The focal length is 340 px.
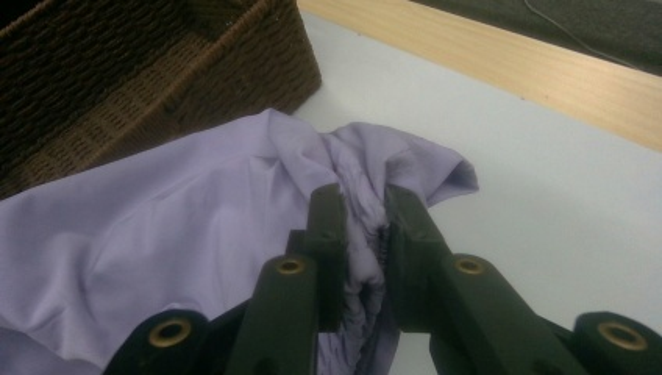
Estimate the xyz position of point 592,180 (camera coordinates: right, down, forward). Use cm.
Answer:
(20.6, -0.5, 26.5)

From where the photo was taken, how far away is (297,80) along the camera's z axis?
34.9cm

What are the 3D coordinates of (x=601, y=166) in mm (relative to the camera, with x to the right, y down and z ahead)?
(217, -17, 269)

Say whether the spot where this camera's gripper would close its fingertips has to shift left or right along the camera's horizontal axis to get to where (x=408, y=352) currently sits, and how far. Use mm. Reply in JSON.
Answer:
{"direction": "right", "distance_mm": 46}

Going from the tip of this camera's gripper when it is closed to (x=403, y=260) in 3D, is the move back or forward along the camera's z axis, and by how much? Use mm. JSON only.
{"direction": "back", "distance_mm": 36}

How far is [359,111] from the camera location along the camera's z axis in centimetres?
35.2

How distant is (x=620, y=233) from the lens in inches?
9.58

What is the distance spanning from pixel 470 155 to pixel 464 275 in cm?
25.8

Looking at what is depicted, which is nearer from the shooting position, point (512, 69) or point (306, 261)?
point (306, 261)

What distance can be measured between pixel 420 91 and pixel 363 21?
0.17 meters

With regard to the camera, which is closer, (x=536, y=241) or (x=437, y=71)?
(x=536, y=241)

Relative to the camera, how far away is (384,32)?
430 millimetres

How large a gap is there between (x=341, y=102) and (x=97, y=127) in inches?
12.49

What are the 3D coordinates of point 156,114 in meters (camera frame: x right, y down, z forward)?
(-0.133, -0.056, 0.260)

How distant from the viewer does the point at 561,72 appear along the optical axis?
1.121ft

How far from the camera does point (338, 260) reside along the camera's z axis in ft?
0.25

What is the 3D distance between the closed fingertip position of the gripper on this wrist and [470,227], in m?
0.19

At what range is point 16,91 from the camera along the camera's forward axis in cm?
39.2

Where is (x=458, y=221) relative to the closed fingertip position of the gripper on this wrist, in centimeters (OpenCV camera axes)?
(9.5, 2.1, 16.3)

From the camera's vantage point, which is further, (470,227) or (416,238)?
(470,227)

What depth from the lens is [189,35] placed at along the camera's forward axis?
48.1 cm

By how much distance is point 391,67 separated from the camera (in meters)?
0.37

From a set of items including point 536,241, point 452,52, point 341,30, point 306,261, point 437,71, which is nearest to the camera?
point 306,261

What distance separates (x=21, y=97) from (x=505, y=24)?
4.698 feet

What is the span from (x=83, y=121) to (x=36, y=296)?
0.39 metres

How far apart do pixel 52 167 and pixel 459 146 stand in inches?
18.59

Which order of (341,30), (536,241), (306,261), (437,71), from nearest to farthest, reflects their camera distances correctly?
(306,261)
(536,241)
(437,71)
(341,30)
